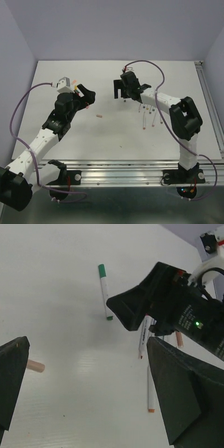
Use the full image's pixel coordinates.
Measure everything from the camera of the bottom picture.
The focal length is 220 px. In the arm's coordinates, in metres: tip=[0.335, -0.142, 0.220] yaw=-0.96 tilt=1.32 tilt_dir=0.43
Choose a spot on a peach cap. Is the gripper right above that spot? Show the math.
Peach cap: at (34, 366)
Where the gripper would land: (7, 373)
Gap right in the picture: about 0.038 m
Gap up in the picture: about 0.012 m
Picture right, in the arm's axes = (cos(yaw), sin(yaw)) = (cos(-0.96), sin(-0.96)) = (0.574, -0.819)
Picture up, in the arm's axes = (-sin(yaw), cos(yaw)) = (0.819, 0.574)
Move = gap right * picture right + gap up * picture up = 0.038 * (0.574, -0.819) + 0.012 * (0.819, 0.574) = (0.032, -0.024) m
New position = tip + move = (0.335, -0.142) + (0.032, -0.024) = (0.367, -0.166) m
Length of the move = sqrt(0.032^2 + (-0.024)^2) = 0.040 m
Lined up (within 0.02 m)? 0.040 >= 0.02, so no
